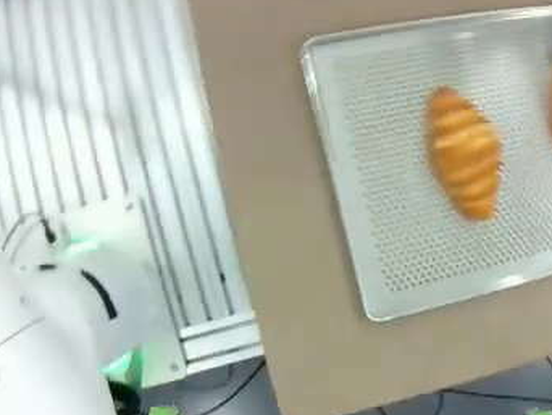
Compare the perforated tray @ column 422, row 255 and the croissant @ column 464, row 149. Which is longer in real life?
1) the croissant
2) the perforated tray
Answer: 2)
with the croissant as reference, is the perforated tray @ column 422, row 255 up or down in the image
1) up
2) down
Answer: 2)
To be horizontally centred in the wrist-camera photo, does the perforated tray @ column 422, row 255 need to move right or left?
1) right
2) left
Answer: 2)
